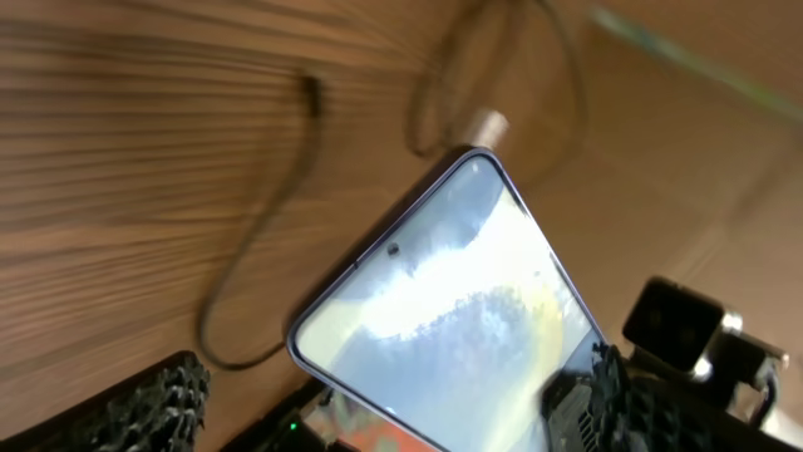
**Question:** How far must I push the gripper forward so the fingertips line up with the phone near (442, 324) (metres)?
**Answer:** Roughly 0.026 m.

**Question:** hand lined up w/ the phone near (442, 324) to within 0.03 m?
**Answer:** yes

